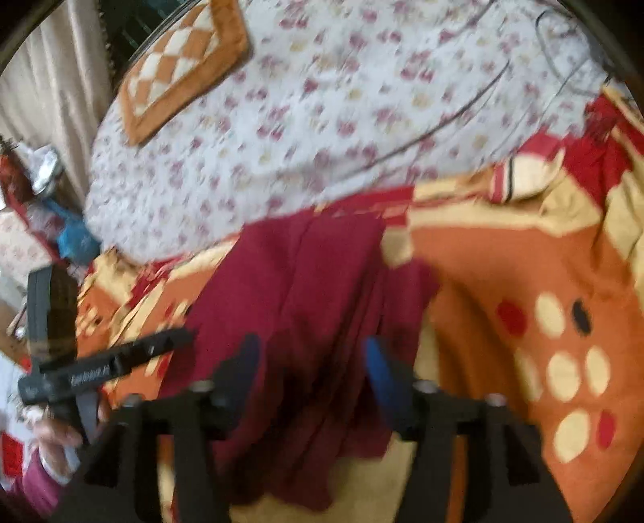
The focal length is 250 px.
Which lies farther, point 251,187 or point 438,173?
point 251,187

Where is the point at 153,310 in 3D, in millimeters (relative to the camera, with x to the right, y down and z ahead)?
(-324, 73, 427)

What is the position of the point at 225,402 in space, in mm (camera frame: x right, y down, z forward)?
(-29, 43, 72)

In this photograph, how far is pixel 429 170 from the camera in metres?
0.304

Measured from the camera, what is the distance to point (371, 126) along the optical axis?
0.299 m

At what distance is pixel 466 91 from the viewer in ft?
0.739

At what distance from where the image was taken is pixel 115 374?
115mm

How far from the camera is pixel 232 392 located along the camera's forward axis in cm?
8.0

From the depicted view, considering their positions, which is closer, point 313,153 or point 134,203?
point 313,153

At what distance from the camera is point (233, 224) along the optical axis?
0.453 metres

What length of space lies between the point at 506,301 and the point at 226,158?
1.540 feet

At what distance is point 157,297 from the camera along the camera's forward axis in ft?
1.504

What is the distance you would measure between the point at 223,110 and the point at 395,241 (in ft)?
1.313

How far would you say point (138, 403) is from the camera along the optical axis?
0.062 meters

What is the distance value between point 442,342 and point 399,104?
0.317 m

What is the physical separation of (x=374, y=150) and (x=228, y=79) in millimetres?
311

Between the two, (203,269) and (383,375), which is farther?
(203,269)

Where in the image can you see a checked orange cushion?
(181, 68)
